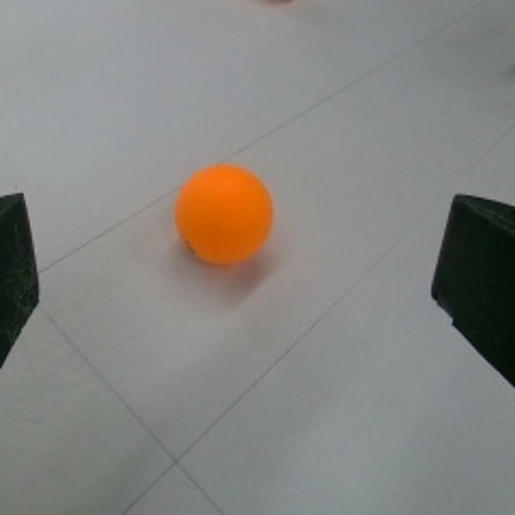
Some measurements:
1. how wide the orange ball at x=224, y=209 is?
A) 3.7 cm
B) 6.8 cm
A)
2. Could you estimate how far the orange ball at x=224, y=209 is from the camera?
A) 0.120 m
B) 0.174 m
B)
